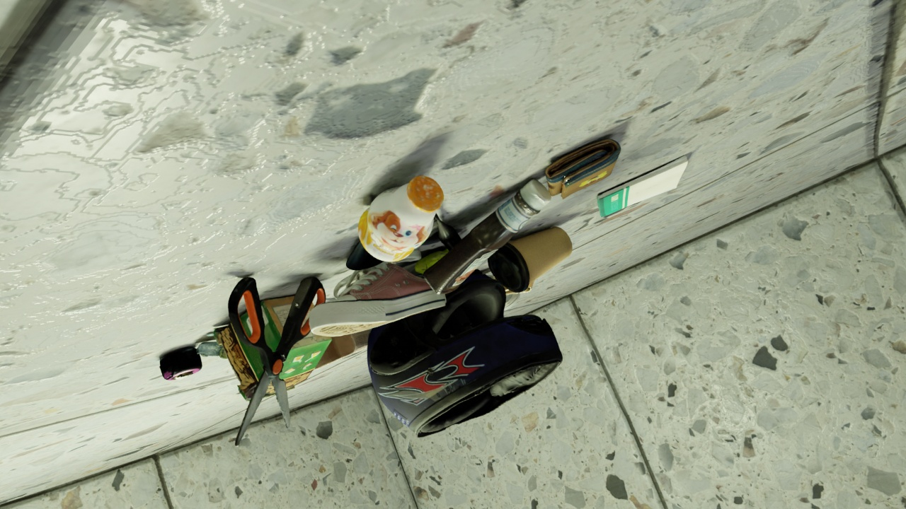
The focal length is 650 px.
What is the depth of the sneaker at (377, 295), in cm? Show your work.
Opposite edges: (308, 322), (429, 283)
True span parallel to the image plane ≈ 17.0 cm
Span in the image = √((429 - 308)² + (322 - 283)²) = 127 px
Depth = focal length · true span / span in the image = 650 · 17.0 / 127 = 87.0 cm
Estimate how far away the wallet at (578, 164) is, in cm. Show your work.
Opposite edges: (547, 185), (620, 148)
True span parallel to the image plane ≈ 10.0 cm
Span in the image = √((620 - 547)² + (185 - 148)²) = 82 px
Depth = focal length · true span / span in the image = 650 · 10.0 / 82 = 79.3 cm
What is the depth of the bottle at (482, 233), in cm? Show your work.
Opposite edges: (429, 286), (546, 187)
True span parallel to the image plane ≈ 19.8 cm
Span in the image = √((546 - 429)² + (286 - 187)²) = 153 px
Depth = focal length · true span / span in the image = 650 · 19.8 / 153 = 84.1 cm
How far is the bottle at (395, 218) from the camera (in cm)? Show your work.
Opposite edges: (437, 182), (367, 252)
True span parallel to the image plane ≈ 9.5 cm
Span in the image = √((437 - 367)² + (252 - 182)²) = 99 px
Depth = focal length · true span / span in the image = 650 · 9.5 / 99 = 62.4 cm
